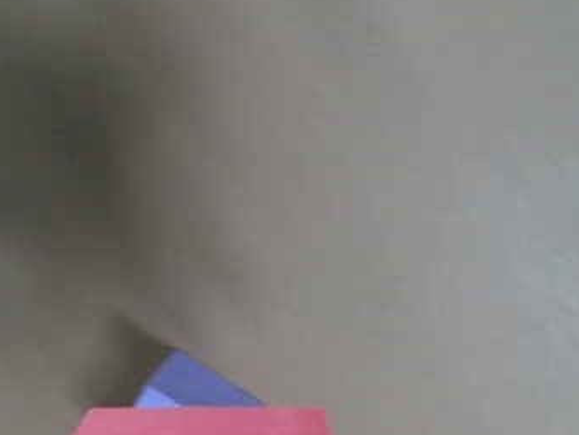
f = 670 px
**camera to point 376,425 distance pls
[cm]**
34.9 cm

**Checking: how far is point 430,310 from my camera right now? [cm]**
34.2 cm

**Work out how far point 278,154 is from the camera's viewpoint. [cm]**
34.0 cm

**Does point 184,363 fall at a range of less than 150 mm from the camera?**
no

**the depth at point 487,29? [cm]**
32.9 cm

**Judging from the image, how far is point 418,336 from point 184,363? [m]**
0.123 m

